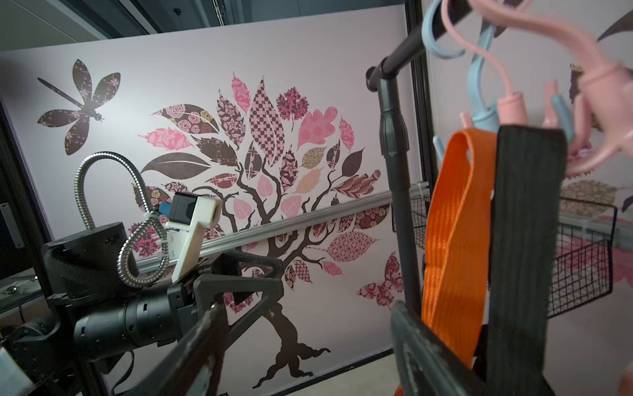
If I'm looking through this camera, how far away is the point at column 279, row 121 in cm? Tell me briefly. Somewhere near 60.4 centimetres.
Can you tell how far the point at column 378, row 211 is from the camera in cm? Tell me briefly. 67.6 centimetres, roughly.
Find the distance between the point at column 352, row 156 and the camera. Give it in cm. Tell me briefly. Approximately 64.9 centimetres.
